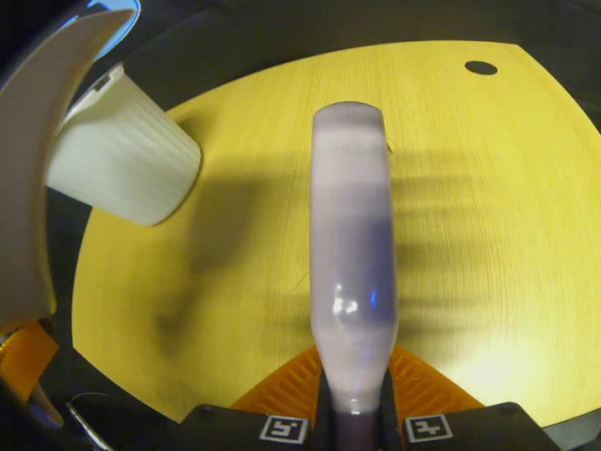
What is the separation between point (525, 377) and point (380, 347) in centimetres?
15.7

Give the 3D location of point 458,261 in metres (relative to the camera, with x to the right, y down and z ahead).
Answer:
(0.121, 0.031, 0.178)

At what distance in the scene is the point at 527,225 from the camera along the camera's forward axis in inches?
6.28

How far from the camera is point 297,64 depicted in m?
0.377

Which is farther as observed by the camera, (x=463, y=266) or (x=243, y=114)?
(x=243, y=114)

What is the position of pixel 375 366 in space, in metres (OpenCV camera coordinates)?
(0.028, 0.064, 0.090)

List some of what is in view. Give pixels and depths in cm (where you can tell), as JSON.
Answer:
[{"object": "dustpan", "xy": [7, 209]}, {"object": "bin", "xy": [125, 163]}, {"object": "desktop", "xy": [524, 209], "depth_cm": 16.5}]

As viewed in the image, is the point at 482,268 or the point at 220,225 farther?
the point at 220,225

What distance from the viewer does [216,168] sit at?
32.6 cm

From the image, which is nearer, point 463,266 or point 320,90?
point 463,266

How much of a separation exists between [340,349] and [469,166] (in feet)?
0.687

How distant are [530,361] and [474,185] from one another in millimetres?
176

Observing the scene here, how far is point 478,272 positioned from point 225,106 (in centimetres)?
43.2

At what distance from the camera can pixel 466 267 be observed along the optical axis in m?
0.173

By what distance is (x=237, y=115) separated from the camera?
0.361 m

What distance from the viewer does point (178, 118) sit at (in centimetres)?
45.8

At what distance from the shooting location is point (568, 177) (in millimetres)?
151

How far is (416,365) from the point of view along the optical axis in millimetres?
102
